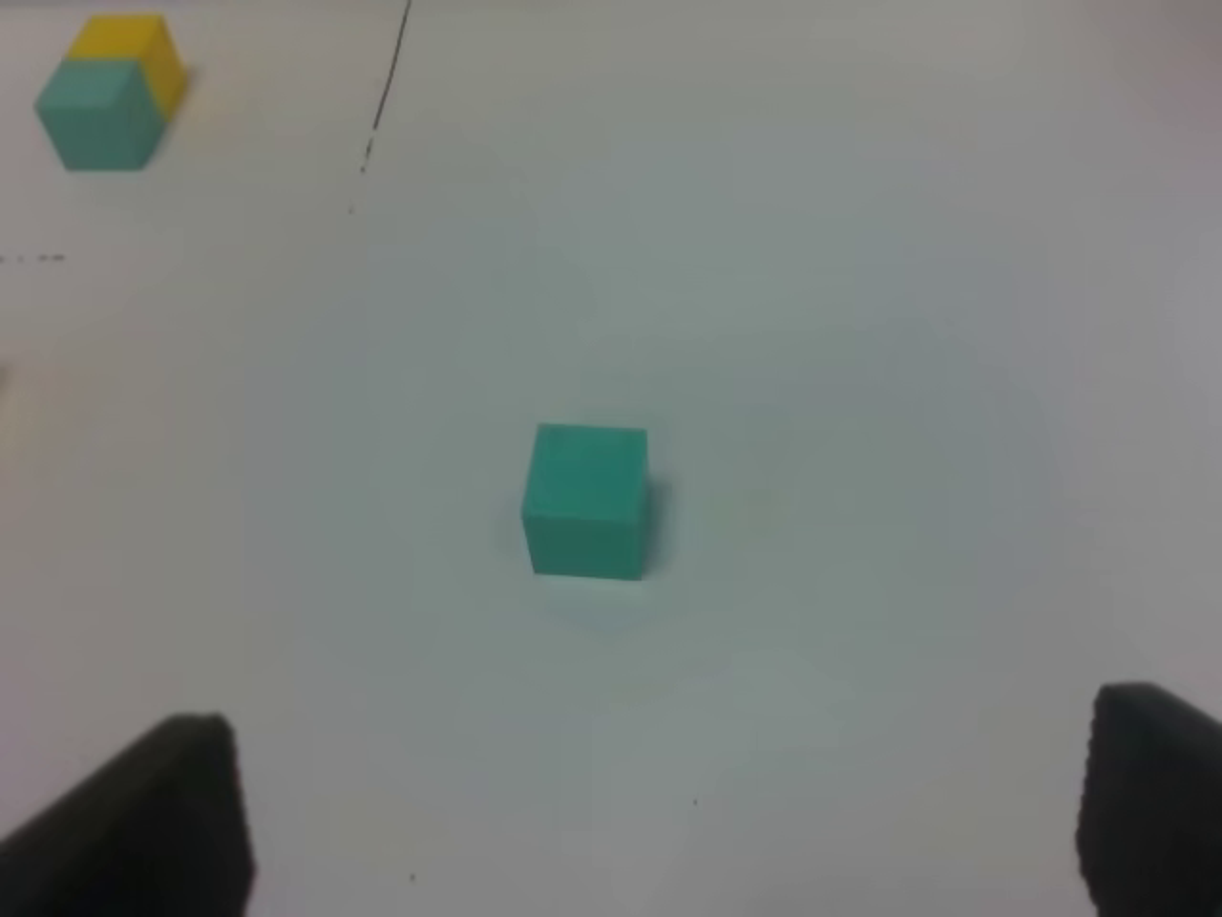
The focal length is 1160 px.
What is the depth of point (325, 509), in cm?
37.8
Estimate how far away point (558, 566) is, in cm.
35.5
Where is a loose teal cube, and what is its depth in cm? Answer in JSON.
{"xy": [587, 501], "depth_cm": 33.4}
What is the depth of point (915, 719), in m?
0.33
